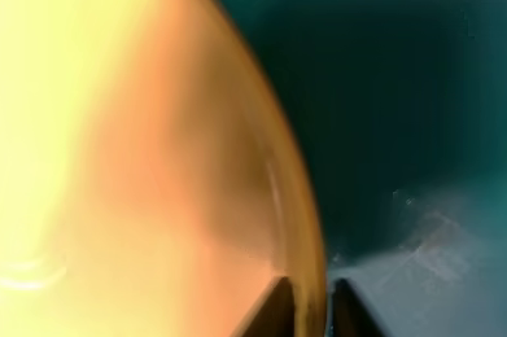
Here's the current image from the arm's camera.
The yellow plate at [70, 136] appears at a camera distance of 95 millimetres.
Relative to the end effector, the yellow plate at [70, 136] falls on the left.
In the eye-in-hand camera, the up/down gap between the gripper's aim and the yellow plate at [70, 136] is 33 millimetres up.
